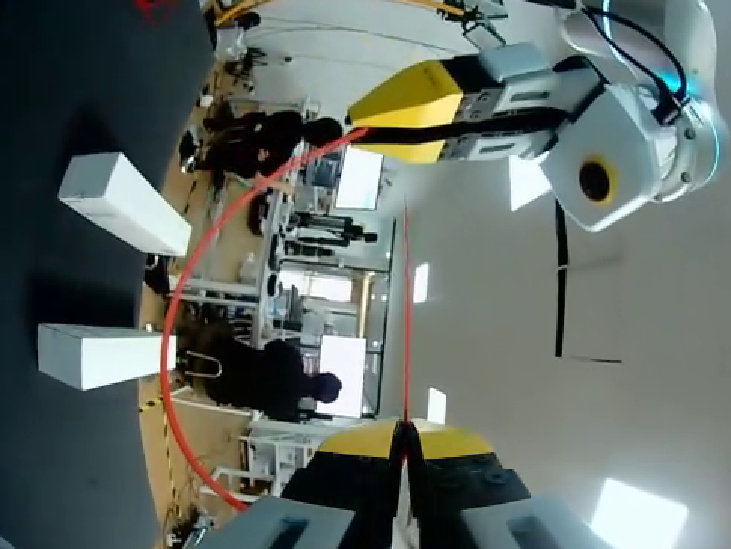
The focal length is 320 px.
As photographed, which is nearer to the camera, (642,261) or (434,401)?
(642,261)

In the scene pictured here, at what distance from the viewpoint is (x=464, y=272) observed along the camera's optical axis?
11.589 ft

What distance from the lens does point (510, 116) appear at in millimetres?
145

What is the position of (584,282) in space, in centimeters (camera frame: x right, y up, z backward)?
(133.1, -4.4, -161.7)

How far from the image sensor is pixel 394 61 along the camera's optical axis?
2.351 meters

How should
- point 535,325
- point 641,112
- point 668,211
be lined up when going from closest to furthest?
point 641,112 → point 668,211 → point 535,325

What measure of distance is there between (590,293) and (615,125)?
6.173ft

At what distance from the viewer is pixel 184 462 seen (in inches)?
79.32

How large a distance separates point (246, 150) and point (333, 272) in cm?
465.0

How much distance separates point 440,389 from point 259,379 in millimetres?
2762

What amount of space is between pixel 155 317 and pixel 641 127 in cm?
232.3

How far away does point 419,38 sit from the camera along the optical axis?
203.1 centimetres

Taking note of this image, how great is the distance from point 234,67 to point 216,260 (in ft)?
5.998

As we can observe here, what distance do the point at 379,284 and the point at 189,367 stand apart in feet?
16.494

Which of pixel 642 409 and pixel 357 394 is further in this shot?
pixel 357 394

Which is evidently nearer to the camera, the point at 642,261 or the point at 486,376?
the point at 642,261

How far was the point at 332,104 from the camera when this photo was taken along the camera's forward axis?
3110 millimetres

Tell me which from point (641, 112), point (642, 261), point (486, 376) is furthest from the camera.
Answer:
point (486, 376)

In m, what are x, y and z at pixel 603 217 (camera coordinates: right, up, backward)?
(0.134, 0.034, -0.142)

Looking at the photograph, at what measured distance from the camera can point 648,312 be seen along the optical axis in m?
1.083

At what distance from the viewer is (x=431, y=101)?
0.117 meters

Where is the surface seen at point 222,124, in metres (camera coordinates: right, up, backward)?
(-0.965, 0.973, -1.773)

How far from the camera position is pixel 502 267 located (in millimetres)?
2682
